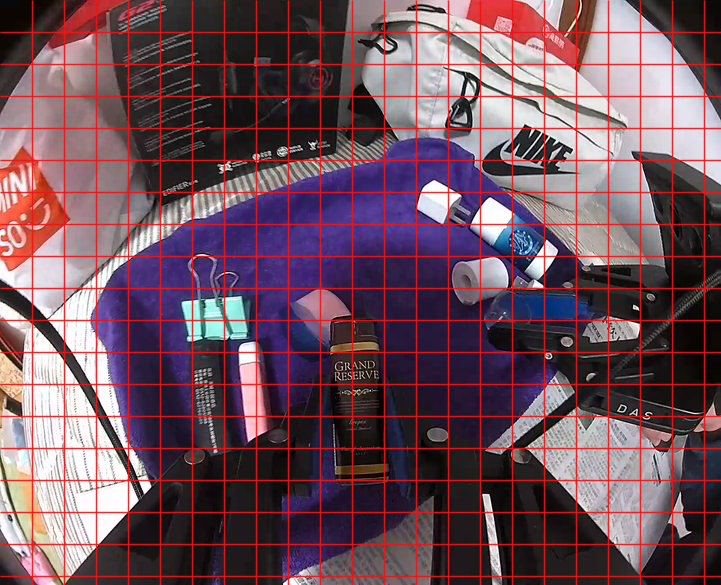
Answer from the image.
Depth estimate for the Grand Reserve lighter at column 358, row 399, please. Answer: 11.4 centimeters
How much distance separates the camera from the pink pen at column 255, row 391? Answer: 13.1 centimeters
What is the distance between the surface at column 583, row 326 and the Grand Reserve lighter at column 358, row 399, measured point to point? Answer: 17.3 centimeters
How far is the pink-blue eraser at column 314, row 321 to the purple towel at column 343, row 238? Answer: 8.4 centimeters
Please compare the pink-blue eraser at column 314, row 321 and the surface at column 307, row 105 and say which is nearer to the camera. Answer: the pink-blue eraser at column 314, row 321
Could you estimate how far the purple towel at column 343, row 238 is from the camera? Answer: 20.6 centimeters
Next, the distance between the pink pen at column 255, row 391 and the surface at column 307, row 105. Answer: 26.2 centimeters
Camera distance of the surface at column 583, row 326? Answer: 15.3 centimeters
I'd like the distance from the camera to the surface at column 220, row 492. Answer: 6.2 centimeters
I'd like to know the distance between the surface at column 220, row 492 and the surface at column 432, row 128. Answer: 31.7 centimeters
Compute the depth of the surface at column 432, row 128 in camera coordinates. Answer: 23.0 centimeters
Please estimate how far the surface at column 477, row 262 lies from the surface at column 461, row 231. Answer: 6.5 centimeters
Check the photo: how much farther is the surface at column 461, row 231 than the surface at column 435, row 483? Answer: 15.8 centimeters
